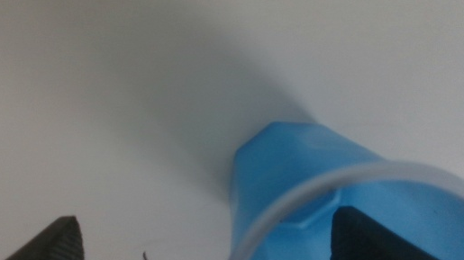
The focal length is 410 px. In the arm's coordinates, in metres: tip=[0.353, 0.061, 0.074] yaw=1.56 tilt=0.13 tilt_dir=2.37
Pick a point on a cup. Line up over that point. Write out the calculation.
Cup: pixel (295, 167)
Where the gripper would land: (194, 179)
Offset right in the image ≈ 0.042 m
Offset up in the image ≈ 0.005 m
Image right, in the arm's axes = (cos(yaw), sin(yaw)) = (cos(1.56), sin(1.56)) = (0.011, 1.000)
Image up, in the arm's axes = (-sin(yaw), cos(yaw)) = (-1.000, 0.011)
Move = offset right · image right + offset up · image up = 0.042 · (0.011, 1.000) + 0.005 · (-1.000, 0.011) = (-0.005, 0.042) m
Goal = tip + move = (0.353, 0.061) + (-0.005, 0.042) = (0.348, 0.103) m
Length of the move = √((-0.005)² + 0.042²) = 0.042 m
Already lined up (within 0.02 m)? 0.042 ≥ 0.02, so no
